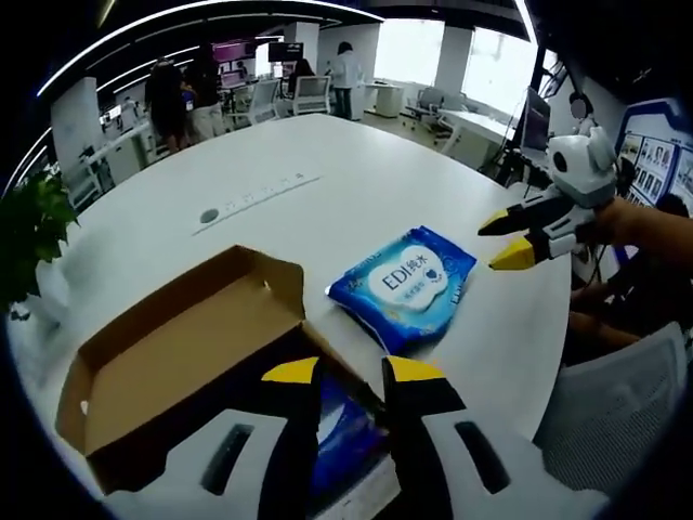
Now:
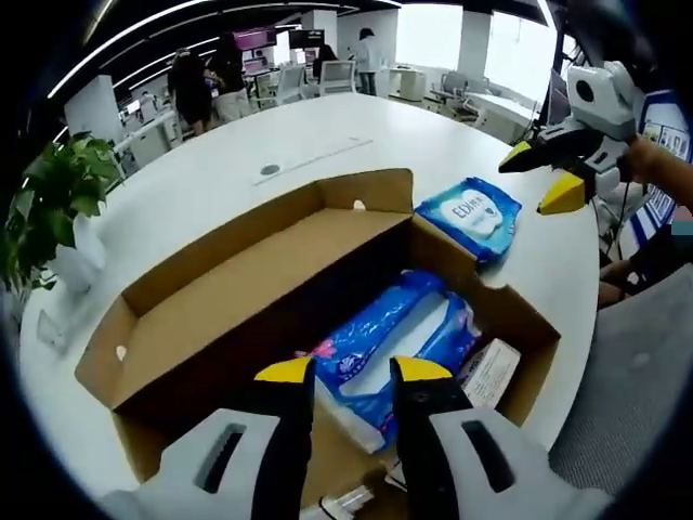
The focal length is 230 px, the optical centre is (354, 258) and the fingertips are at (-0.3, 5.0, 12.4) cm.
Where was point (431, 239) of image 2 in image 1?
[322, 353]
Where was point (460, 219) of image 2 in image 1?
[391, 291]
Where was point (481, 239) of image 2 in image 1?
[413, 316]
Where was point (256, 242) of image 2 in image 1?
[182, 311]
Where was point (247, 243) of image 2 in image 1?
[174, 312]
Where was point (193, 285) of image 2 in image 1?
[132, 350]
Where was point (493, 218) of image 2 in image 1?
[435, 283]
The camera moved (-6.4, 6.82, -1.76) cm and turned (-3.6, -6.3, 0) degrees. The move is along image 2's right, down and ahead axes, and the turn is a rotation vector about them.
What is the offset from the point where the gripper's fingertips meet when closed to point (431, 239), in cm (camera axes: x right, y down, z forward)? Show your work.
Same point in image 1: (322, 353)
Lens distortion: small
Corrected for the turn = (322, 353) rotated by (3.6, 6.3, 0) degrees = (348, 336)
Shift in y = 336 - 239 = 97 px
Pixels from centre = 336 - 258 = 78 px
Depth = (focal length × move down - pixels from centre × move ahead) / shift = (230 × 6.82 - 78 × (-1.76)) / 97 = (1568.6 - (-137.28)) / 97 = 1705.88 / 97 = 17.6 cm
Right of the camera ≈ 6.2 cm
Down from the camera ≈ -1.5 cm
From the fingertips = (right, down, depth) - fingertips = (6.2, -1.5, 17.6) - (-0.3, 5.0, 12.4) = (6.5, -6.5, 5.2) cm
Between the fingers? no
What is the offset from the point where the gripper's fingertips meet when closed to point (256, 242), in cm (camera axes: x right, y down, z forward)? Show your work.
Same point in image 1: (182, 311)
Lens distortion: too large to triangulate
Depth by eye ≈ 25.6 cm
Right of the camera ≈ -11.7 cm
Down from the camera ≈ -2.0 cm
From the fingertips = (right, down, depth) - fingertips = (-11.7, -2.0, 25.6) - (-0.3, 5.0, 12.4) = (-11.4, -7.0, 13.2) cm
Between the fingers? no
